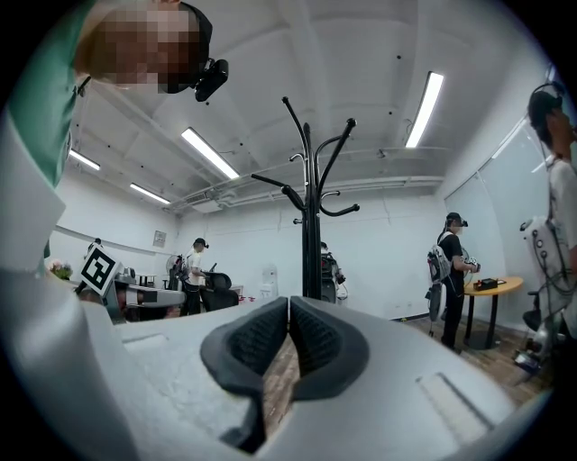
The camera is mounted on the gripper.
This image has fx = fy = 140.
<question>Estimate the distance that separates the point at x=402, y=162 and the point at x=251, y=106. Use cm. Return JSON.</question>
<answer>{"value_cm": 345}</answer>
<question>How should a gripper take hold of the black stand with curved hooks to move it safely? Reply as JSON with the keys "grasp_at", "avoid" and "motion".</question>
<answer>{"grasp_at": "the central upright pole", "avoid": "the thin curved hooks at the top", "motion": "keep it upright and move slowly so it does not tip"}</answer>
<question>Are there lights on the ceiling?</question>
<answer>Yes, there are long strip lights on the ceiling.</answer>
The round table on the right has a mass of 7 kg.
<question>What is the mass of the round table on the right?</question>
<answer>7 kg</answer>
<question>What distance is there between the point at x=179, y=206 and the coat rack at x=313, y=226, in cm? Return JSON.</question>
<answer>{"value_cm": 520}</answer>
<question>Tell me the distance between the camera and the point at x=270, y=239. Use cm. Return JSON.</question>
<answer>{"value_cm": 329}</answer>
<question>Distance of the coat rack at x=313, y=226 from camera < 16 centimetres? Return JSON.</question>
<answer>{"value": false}</answer>
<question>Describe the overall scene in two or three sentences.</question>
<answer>This is a wide, fisheye view of a white-walled indoor room with strip lights on the ceiling. A dark gripper is at the bottom with a black branching stand beyond it, and several people wearing headgear are around the room, some with backpacks. A round table with a yellowish top is on the right.</answer>
